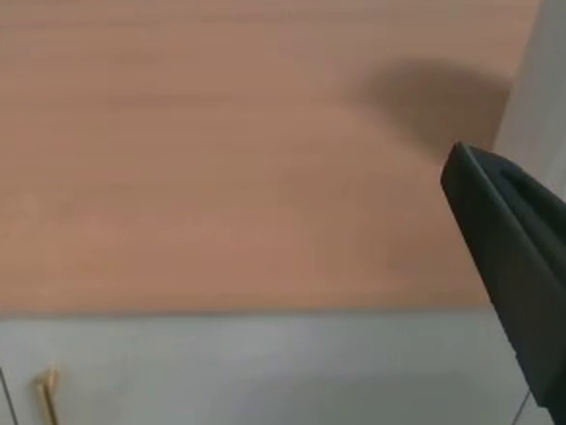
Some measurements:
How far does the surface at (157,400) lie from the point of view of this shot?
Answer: 46.4 centimetres
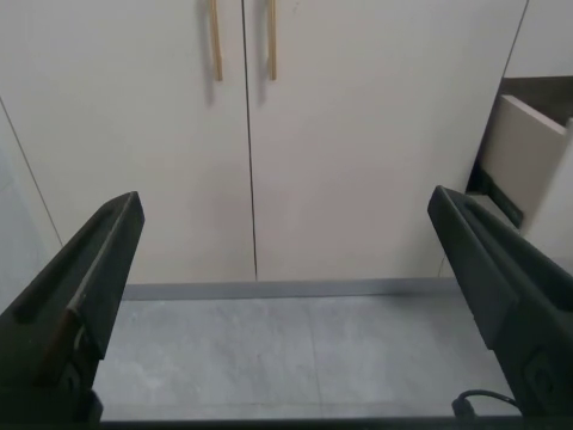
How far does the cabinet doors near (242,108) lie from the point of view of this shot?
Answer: 65.4 centimetres
